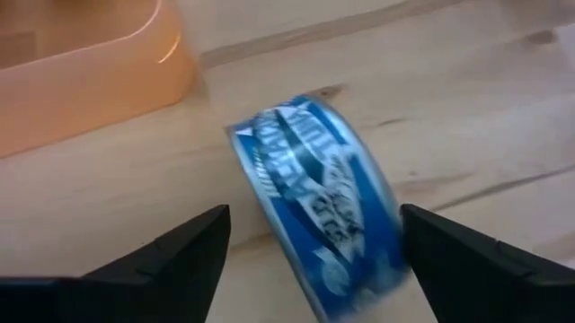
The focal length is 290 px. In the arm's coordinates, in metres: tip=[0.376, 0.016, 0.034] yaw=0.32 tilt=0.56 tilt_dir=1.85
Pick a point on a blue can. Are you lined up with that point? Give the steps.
Blue can: pixel (316, 206)
Going straight down, the gripper lands at: (316, 214)
Gap right in the image ≈ -0.004 m
Gap up in the image ≈ 0.000 m
Image right, in the arm's axes = (cos(yaw), sin(yaw)) = (cos(0.32), sin(0.32)) = (0.949, 0.315)
Image up, in the arm's axes = (-sin(yaw), cos(yaw)) = (-0.315, 0.949)
Move = gap right × image right + gap up × image up = -0.004 × (0.949, 0.315) + 0.000 × (-0.315, 0.949) = (-0.004, -0.001) m
New position = tip + move = (0.376, 0.016) + (-0.004, -0.001) = (0.372, 0.015) m
Length of the move = √((-0.004)² + (-0.001)²) = 0.004 m
Lined up (within 0.02 m)? 0.004 < 0.02, so yes
